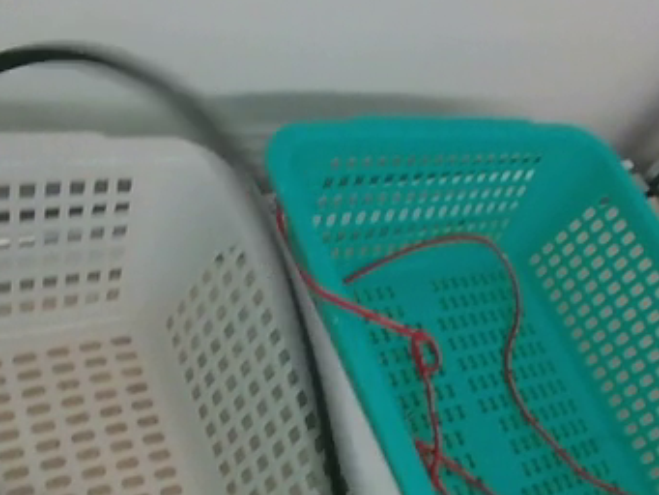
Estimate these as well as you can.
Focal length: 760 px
Query: Can you tell me whether the spot at pixel column 453, row 395 or the spot at pixel column 103, row 159 is closer to the camera? Use a full sentence.
Result: Of the spot at pixel column 453, row 395 and the spot at pixel column 103, row 159, the lower depth value goes to the spot at pixel column 103, row 159.
Query: What's the front-to-back distance from the spot at pixel column 35, row 310 to the spot at pixel column 188, row 76, relative to the camera? In centimetres, please. Roughly is fine. Use a full sentence.
Result: Relative to the camera, the spot at pixel column 188, row 76 is deeper than the spot at pixel column 35, row 310 by 8cm.
Query: Would you say the spot at pixel column 511, row 289 or the spot at pixel column 182, row 217 is farther from the camera? Use a full sentence.
Result: Between the spot at pixel column 511, row 289 and the spot at pixel column 182, row 217, the more distant from the lens is the spot at pixel column 511, row 289.
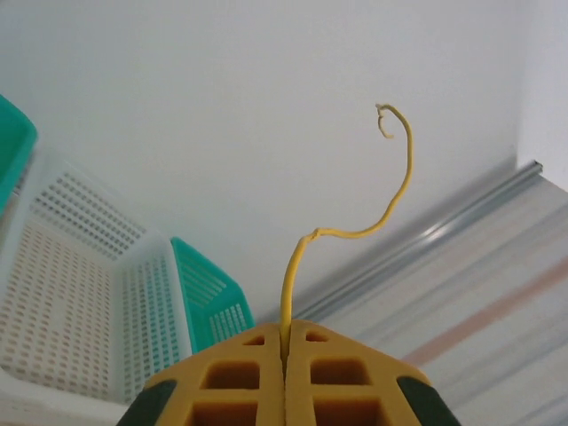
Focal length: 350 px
Query: Can you tell me whether the spot at pixel column 61, row 50 or the spot at pixel column 504, row 12 is closer to the camera? Use a full sentence.
Result: Of the spot at pixel column 61, row 50 and the spot at pixel column 504, row 12, the lower depth value goes to the spot at pixel column 61, row 50.
Query: Would you say the spot at pixel column 145, row 352 or the spot at pixel column 326, row 194 is farther from the camera? Use a full sentence.
Result: Between the spot at pixel column 145, row 352 and the spot at pixel column 326, row 194, the more distant from the lens is the spot at pixel column 326, row 194.
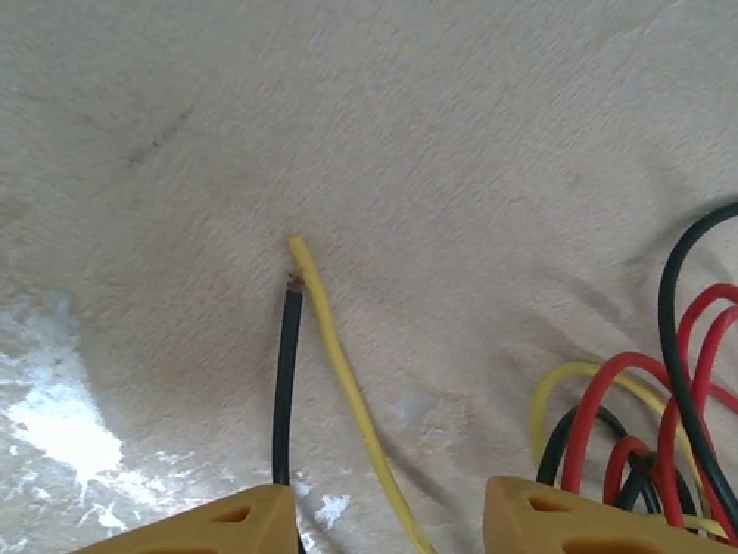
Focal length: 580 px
Query: Can you tell me whether the spot at pixel column 121, row 405 or the spot at pixel column 445, row 438 is closer to the camera? Use a full sentence.
Result: Of the spot at pixel column 121, row 405 and the spot at pixel column 445, row 438, the lower depth value goes to the spot at pixel column 121, row 405.
Query: Would you say the spot at pixel column 641, row 509 or the spot at pixel column 355, row 233 is farther from the camera? Use a full sentence.
Result: Between the spot at pixel column 641, row 509 and the spot at pixel column 355, row 233, the more distant from the lens is the spot at pixel column 641, row 509.
